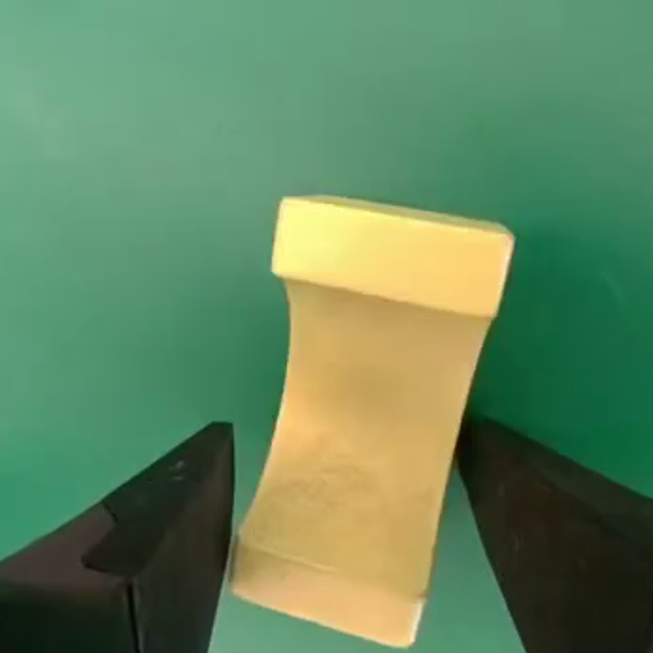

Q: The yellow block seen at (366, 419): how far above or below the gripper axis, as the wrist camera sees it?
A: 0.6 inches up relative to the gripper axis.
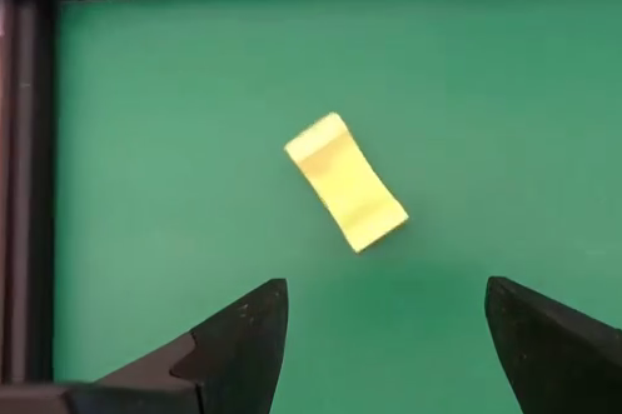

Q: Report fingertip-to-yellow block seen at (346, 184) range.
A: The gap is 3.8 inches.
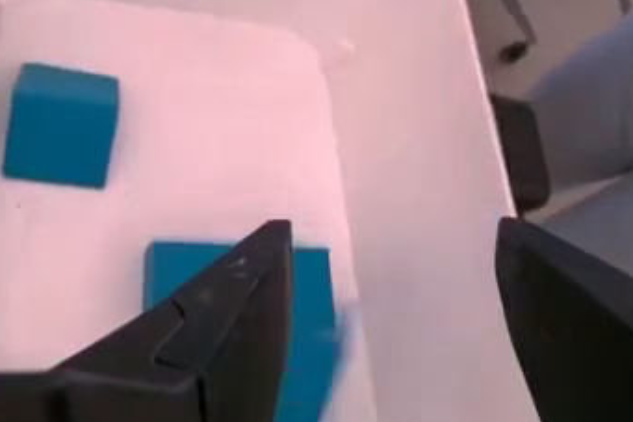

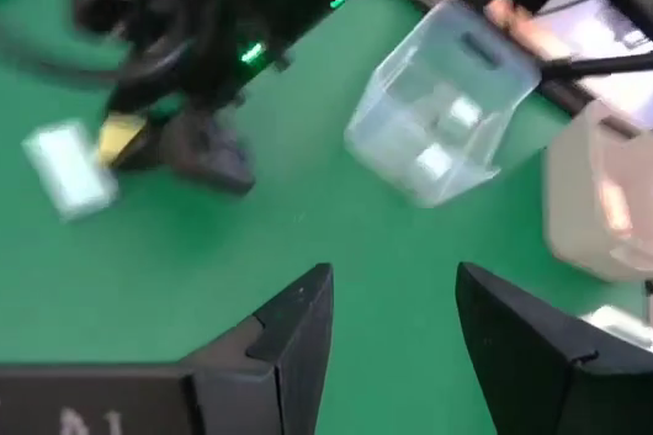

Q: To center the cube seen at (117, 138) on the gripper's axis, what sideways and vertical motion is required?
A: Correction is 6.5 inches left and 0.6 inches up.
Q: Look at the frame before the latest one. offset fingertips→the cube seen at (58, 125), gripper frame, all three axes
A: Estimate: 3.6 inches left, 0.1 inches up and 2.7 inches forward.
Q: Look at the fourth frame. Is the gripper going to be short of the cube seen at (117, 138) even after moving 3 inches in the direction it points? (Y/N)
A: Y
